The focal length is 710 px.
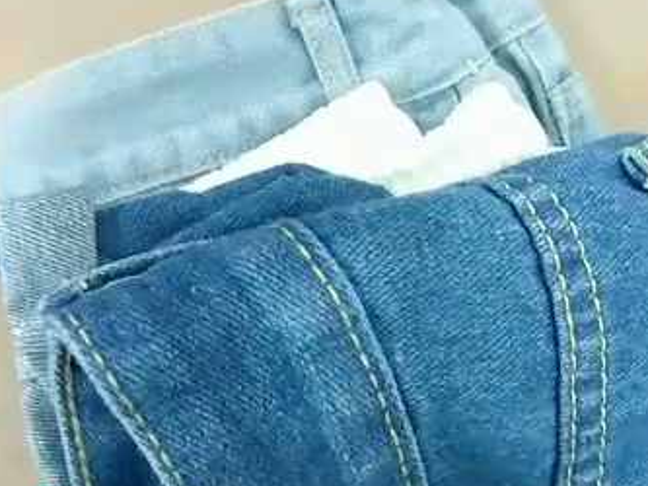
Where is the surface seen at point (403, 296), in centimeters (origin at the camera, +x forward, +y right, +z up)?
(12.0, 1.4, -0.9)

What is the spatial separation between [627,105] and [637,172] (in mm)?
115

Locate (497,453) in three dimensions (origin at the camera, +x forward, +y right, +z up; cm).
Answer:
(12.5, 3.3, -3.9)

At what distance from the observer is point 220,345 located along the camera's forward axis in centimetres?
11.2

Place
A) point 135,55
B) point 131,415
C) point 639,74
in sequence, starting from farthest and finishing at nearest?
point 639,74, point 135,55, point 131,415

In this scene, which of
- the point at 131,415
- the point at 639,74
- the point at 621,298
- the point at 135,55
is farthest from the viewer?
the point at 639,74

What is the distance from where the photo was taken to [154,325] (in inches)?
4.31

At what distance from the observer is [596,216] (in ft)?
0.43

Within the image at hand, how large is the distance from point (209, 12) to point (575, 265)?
17.0 centimetres

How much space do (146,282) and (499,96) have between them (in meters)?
0.12

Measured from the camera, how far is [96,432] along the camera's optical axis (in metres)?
0.12

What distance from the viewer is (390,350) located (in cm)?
11.8

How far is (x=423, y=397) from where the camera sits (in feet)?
0.39

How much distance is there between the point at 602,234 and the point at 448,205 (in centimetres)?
3.2

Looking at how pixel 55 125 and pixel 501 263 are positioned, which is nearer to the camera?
pixel 501 263

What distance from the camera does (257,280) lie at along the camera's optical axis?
115 mm

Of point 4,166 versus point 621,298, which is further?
point 4,166

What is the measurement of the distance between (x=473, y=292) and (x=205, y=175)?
10.1 centimetres

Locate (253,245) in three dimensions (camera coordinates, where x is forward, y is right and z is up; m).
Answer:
(0.118, -0.012, 0.000)

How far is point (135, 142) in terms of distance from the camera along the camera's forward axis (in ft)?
0.65

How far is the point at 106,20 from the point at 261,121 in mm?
88

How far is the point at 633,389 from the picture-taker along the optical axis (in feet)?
0.43

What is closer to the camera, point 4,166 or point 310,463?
point 310,463
